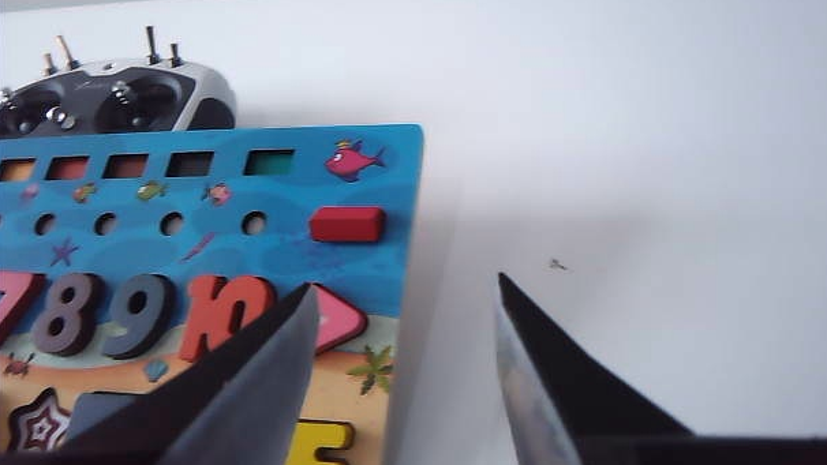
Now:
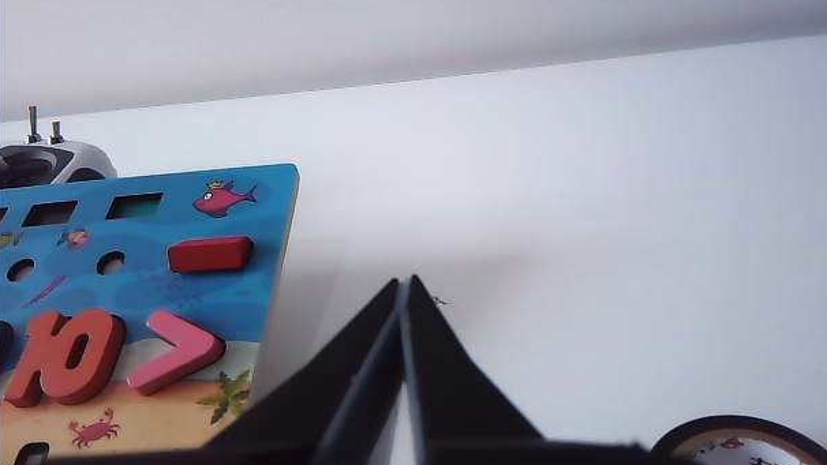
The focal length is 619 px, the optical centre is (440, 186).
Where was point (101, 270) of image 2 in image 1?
[245, 229]
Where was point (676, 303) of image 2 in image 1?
[813, 293]
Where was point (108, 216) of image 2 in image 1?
[245, 171]
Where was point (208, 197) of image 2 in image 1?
[338, 158]
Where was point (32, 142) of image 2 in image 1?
[153, 64]
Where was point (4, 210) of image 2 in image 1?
[146, 156]
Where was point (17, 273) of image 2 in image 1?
[167, 226]
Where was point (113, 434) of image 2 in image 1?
hidden
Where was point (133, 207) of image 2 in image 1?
[266, 161]
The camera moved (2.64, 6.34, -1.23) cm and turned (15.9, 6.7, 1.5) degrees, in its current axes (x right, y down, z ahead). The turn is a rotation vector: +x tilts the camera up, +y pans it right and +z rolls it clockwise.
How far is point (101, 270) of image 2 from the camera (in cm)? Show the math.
Match in image 1: (245, 229)
Lens distortion: small
With the camera's turn undone = (245, 229) rotated by (-15.9, -6.7, -1.5) degrees = (150, 423)
Disparity in y = 423 - 270 = 153 px
Pixels from centre = 423 - 186 = 237 px
Depth = (focal length · move down - pixels from centre · move ahead) / disparity = (619 · 6.34 - 237 · (-1.23)) / 153 = (3924.46 - (-291.51)) / 153 = 4215.97 / 153 = 27.6 cm
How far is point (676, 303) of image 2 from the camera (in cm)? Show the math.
Match in image 1: (813, 293)
Lens distortion: small
With the camera's turn undone = (813, 293) rotated by (-15.9, -6.7, -1.5) degrees = (752, 461)
Disparity in y = 461 - 303 = 158 px
Pixels from centre = 461 - 186 = 275 px
Depth = (focal length · move down - pixels from centre · move ahead) / disparity = (619 · 6.34 - 275 · (-1.23)) / 158 = (3924.46 - (-338.25)) / 158 = 4262.71 / 158 = 27.0 cm
